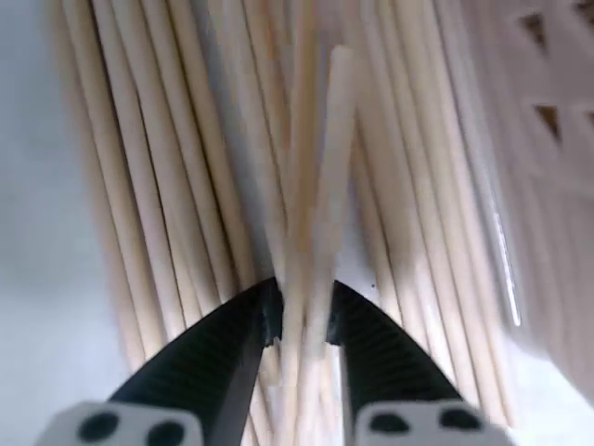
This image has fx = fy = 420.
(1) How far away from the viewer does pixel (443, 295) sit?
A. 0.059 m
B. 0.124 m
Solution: B
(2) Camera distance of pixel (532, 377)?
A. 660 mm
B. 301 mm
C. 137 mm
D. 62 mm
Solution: C
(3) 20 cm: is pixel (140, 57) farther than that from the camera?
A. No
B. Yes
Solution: A
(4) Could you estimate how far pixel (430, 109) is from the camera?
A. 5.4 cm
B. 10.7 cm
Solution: B
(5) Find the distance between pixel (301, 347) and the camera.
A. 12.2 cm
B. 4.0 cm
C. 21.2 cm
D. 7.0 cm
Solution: A
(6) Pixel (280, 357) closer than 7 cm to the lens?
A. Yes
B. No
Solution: B
